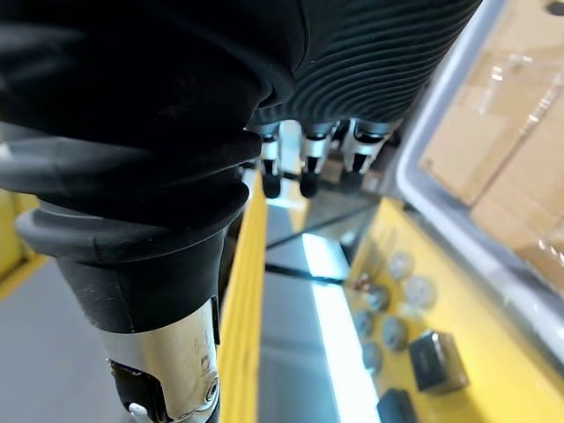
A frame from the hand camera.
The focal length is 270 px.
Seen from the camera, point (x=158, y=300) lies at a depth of 0.07 meters.
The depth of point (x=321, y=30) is 0.06 meters.
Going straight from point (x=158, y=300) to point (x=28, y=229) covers 0.03 meters.
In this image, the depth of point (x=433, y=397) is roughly 0.58 meters.
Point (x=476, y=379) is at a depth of 0.50 meters.
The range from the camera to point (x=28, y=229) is 0.05 meters.
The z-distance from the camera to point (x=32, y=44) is 0.03 meters.
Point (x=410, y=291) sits 0.73 meters from the camera.
